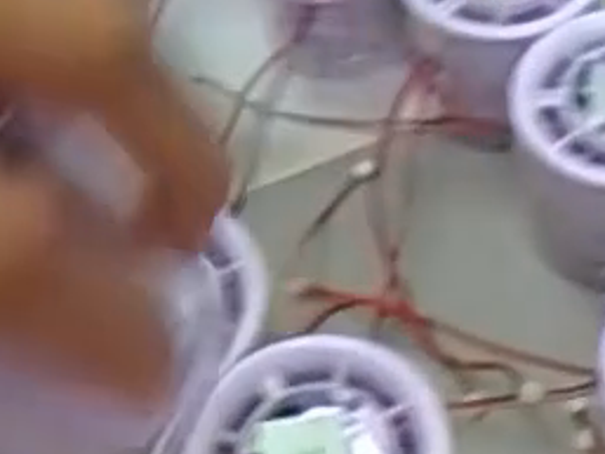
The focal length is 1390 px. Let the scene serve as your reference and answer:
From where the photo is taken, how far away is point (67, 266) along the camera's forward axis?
0.181m

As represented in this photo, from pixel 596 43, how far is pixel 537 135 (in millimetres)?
33

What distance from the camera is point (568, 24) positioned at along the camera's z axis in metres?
0.369

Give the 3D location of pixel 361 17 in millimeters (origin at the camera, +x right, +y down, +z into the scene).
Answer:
(18, -64, 423)

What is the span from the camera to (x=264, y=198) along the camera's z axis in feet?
1.370

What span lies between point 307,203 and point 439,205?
0.148 feet

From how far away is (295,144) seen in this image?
1.370ft

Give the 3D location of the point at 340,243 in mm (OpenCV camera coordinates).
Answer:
(11, 5, 403)

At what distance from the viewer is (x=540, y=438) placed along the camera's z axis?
0.358 m

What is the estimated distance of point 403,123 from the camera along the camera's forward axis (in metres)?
0.404

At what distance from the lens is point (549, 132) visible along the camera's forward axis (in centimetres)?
35.7

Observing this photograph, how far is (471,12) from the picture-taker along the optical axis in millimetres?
379

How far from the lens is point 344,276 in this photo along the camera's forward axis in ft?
1.295

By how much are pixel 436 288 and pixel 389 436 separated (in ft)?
0.276

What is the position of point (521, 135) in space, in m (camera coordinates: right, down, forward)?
(0.057, -0.024, 0.358)

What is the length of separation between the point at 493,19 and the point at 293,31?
72mm
